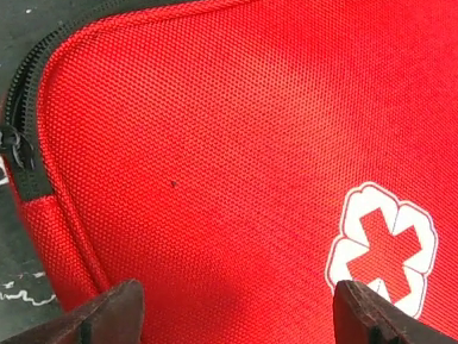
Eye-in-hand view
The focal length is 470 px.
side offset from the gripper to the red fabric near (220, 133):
Left: 0.7 cm.
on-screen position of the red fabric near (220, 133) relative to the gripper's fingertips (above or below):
Above.
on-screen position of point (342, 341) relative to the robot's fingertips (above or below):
Below.
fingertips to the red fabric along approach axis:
6.0 cm.
